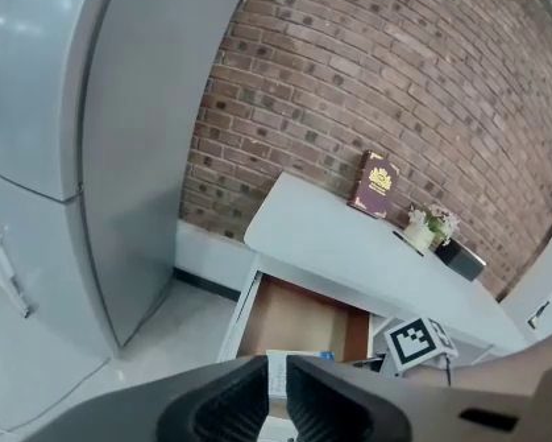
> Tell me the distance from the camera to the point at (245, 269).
Around 99.5 cm.
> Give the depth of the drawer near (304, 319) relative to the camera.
45.9 cm from the camera.
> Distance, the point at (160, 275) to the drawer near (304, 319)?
Around 72.8 cm.
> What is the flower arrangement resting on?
It is on top of the white cabinet.
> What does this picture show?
A gripper's dark fingers reach towards an open drawer in a white cabinet, in a room with a brick wall and a large grey appliance.
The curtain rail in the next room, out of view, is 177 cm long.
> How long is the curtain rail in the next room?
The curtain rail is 177 cm long.
